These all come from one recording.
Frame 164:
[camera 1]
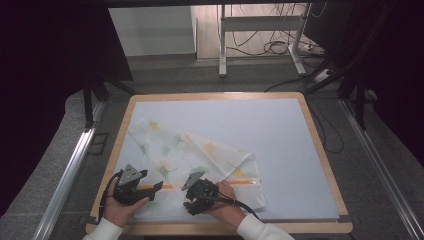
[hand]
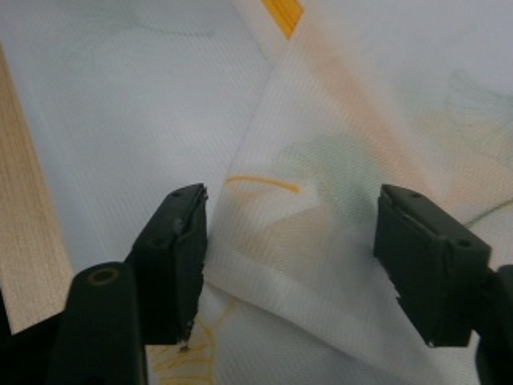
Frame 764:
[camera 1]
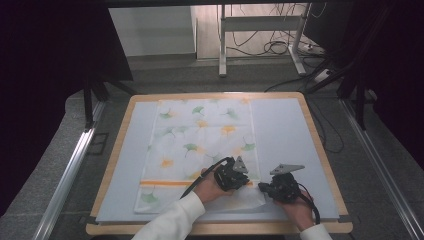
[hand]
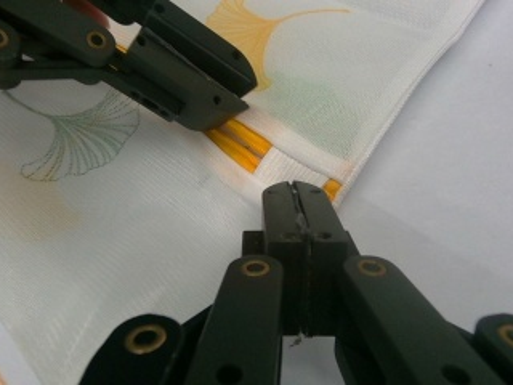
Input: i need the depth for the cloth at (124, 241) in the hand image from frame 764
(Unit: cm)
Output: 11.7 cm
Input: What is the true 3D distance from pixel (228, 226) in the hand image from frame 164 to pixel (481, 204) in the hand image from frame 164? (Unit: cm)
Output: 7.9 cm
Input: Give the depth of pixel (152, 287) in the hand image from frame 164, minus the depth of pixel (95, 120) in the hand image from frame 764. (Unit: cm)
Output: -7.2 cm
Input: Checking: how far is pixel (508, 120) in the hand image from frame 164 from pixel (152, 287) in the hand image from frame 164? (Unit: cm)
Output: 12.2 cm
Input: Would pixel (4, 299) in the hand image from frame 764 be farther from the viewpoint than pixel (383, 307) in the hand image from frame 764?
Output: yes
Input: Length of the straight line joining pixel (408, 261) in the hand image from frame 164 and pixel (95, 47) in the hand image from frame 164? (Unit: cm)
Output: 12.6 cm
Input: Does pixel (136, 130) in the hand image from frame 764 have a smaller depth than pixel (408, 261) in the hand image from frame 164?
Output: no
